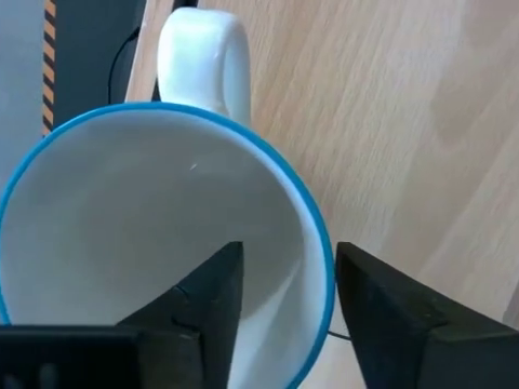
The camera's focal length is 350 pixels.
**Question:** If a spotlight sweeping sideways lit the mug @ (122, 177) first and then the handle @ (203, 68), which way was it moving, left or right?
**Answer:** right

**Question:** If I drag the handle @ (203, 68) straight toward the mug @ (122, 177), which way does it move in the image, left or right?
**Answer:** left

